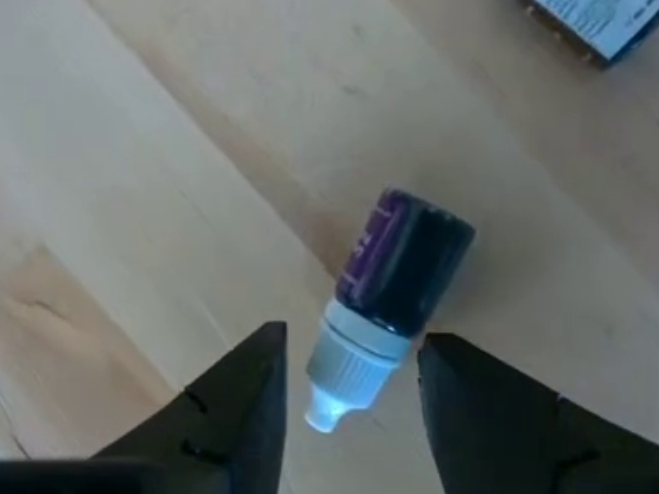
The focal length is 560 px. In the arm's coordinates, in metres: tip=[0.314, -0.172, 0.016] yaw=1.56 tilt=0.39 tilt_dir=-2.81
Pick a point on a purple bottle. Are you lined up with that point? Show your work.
Purple bottle: pixel (392, 289)
Going straight down, the gripper lands at: (357, 350)
Gap right in the image ~ 0.006 m
Gap up in the image ~ 0.012 m
Image right, in the arm's axes = (cos(yaw), sin(yaw)) = (cos(1.56), sin(1.56)) = (0.011, 1.000)
Image up, in the arm's axes = (-sin(yaw), cos(yaw)) = (-1.000, 0.011)
Move = gap right * image right + gap up * image up = 0.006 * (0.011, 1.000) + 0.012 * (-1.000, 0.011) = (-0.012, 0.006) m
New position = tip + move = (0.314, -0.172) + (-0.012, 0.006) = (0.302, -0.166) m
Distance to move = sqrt((-0.012)**2 + 0.006**2) = 0.013 m
Lined up (within 0.02 m)? 0.013 < 0.02, so yes
